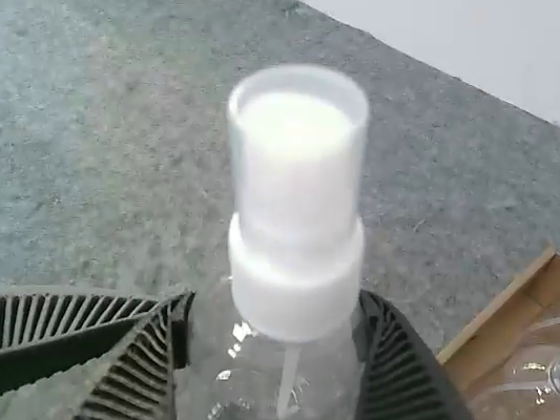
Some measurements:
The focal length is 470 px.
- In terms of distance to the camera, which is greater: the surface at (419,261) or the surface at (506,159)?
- The surface at (506,159)
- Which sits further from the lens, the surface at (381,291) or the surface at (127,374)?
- The surface at (381,291)
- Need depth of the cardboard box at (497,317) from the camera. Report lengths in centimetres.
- 35.4 centimeters
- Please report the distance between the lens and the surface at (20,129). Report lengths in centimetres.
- 45.8 centimeters
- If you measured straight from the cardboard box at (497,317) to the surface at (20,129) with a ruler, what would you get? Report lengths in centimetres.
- 45.0 centimeters
